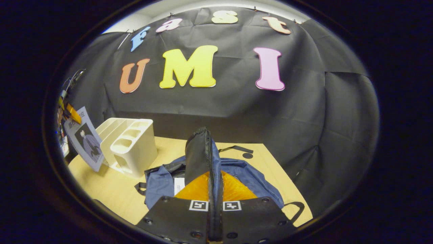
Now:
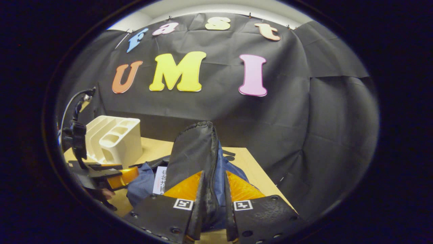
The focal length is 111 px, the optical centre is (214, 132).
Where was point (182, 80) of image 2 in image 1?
[194, 76]
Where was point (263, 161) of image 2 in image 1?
[280, 157]
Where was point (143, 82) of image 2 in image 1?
[153, 80]
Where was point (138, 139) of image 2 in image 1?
[152, 139]
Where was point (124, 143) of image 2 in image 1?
[137, 146]
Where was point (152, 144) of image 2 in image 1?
[167, 144]
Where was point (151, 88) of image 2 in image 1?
[161, 85]
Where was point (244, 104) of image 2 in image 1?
[260, 99]
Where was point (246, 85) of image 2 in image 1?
[263, 79]
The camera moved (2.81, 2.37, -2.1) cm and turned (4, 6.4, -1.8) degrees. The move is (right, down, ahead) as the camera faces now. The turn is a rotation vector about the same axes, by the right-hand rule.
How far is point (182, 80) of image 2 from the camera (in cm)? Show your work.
In image 1: (194, 76)
Lens distortion: too large to triangulate
Depth by eye ≈ 57.6 cm
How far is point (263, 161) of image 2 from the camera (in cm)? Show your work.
In image 1: (280, 157)
Lens distortion: too large to triangulate
Depth by eye ≈ 68.5 cm
